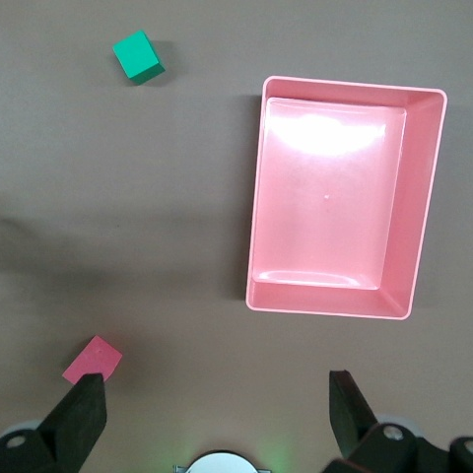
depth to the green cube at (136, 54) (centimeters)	53
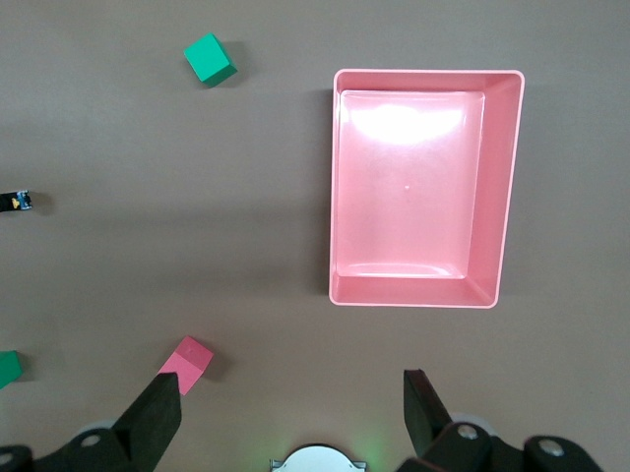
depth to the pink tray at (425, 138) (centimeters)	59
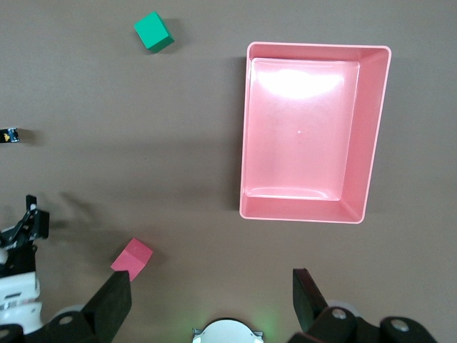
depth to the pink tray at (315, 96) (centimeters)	58
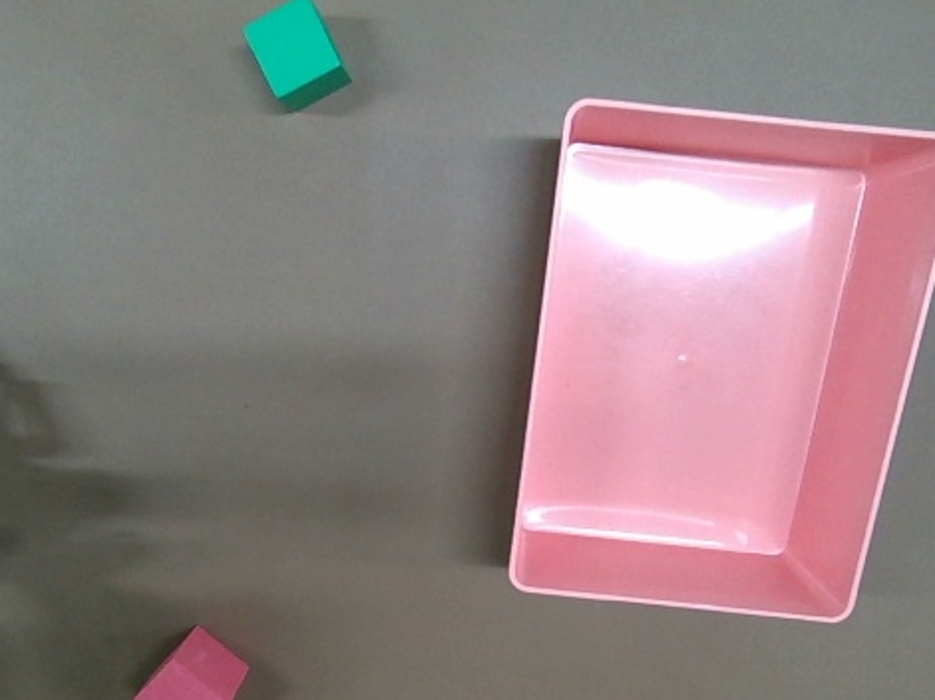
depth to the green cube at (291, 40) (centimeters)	50
